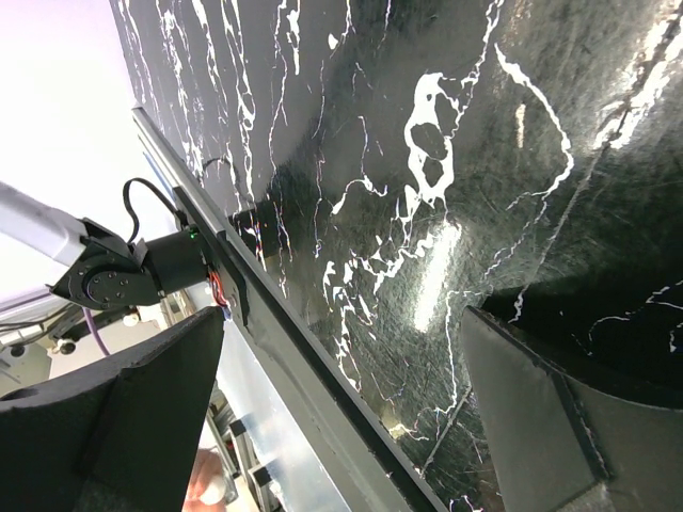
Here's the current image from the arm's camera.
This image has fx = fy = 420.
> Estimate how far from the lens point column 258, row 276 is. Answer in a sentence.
The camera depth at point column 258, row 276 is 39 centimetres.
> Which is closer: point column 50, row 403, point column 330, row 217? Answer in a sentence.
Comparing how far point column 50, row 403 and point column 330, row 217 are from the camera, the nearer is point column 50, row 403.
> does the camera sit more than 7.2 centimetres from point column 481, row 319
Yes
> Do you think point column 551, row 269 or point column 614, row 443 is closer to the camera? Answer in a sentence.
Between point column 551, row 269 and point column 614, row 443, the lens is nearest to point column 614, row 443.
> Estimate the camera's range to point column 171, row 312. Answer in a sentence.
The camera is separated from point column 171, row 312 by 141 centimetres.
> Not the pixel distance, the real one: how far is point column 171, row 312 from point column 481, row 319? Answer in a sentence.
The estimated distance from point column 481, row 319 to point column 171, row 312 is 143 centimetres.
